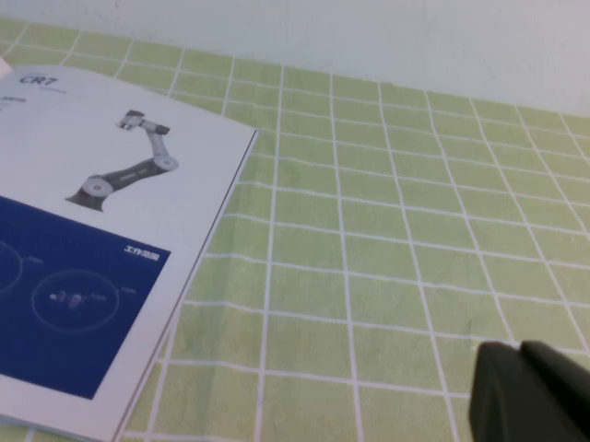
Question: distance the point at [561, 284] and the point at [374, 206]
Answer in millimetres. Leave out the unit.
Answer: 136

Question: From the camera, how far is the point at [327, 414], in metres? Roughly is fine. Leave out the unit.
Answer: 0.27

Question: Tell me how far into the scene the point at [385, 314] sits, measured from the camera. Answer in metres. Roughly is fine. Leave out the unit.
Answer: 0.32

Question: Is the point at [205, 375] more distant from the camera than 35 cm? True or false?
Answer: False.

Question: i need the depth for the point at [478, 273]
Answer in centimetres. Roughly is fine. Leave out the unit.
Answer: 37

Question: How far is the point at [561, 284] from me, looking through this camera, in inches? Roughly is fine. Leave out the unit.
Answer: 15

